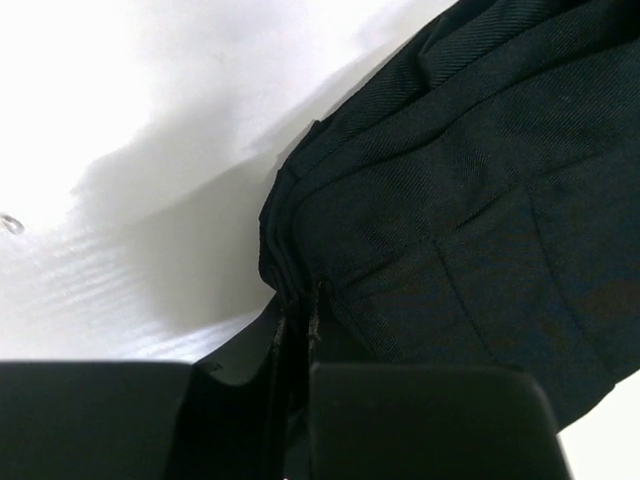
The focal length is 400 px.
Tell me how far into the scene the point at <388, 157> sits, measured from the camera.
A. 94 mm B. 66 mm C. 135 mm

C

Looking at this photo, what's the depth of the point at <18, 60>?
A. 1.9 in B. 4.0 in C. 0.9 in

B

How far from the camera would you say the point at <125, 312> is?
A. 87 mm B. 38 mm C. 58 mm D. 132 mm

D

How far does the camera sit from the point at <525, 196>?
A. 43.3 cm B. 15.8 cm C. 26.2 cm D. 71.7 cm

B

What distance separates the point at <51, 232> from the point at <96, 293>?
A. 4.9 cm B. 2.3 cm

B

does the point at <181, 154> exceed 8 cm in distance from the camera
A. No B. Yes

B

